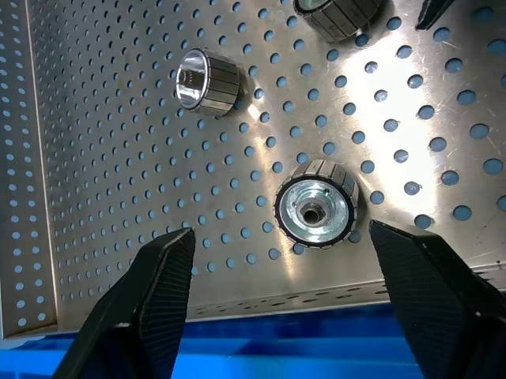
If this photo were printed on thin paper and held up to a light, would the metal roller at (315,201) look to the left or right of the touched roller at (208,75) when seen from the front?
right
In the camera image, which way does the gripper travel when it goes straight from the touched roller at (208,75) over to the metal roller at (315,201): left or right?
right
